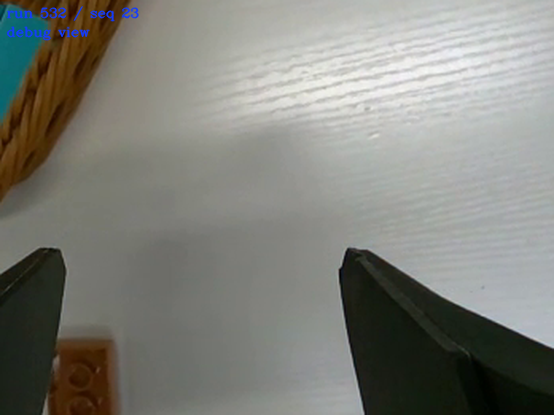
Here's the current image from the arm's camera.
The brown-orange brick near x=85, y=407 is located eighteen centimetres from the end effector's fingertips.
